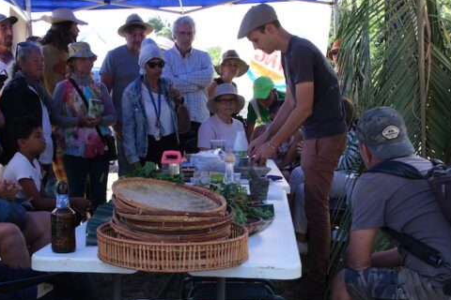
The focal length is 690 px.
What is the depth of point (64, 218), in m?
2.60
